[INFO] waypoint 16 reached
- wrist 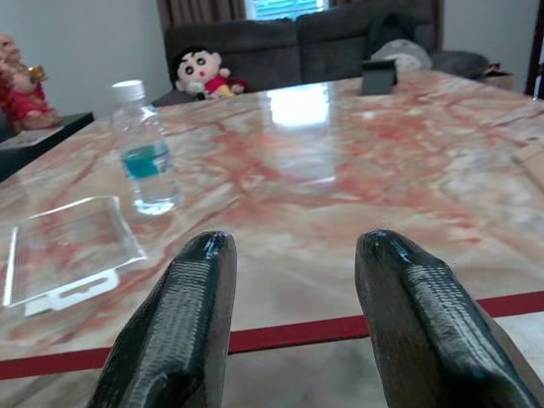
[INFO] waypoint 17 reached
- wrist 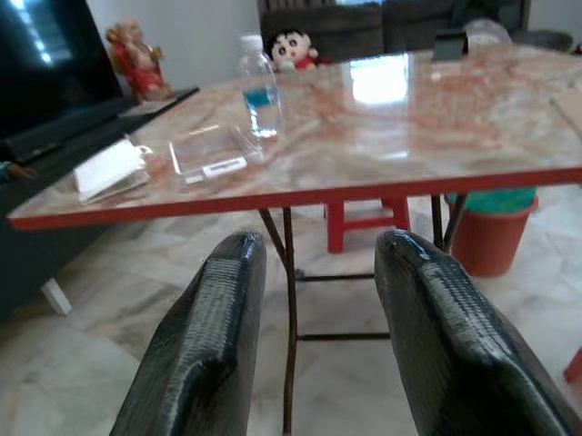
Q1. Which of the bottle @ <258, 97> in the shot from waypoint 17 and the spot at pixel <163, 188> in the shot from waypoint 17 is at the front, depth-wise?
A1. the spot at pixel <163, 188> in the shot from waypoint 17

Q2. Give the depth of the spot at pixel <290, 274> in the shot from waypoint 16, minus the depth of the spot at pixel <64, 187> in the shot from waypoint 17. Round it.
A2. -19 cm

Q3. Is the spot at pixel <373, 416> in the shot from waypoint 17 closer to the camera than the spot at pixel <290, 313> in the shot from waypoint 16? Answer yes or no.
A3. no

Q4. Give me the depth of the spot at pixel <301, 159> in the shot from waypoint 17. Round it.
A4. 44 cm

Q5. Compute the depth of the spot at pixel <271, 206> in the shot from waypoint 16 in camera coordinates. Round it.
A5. 42 cm

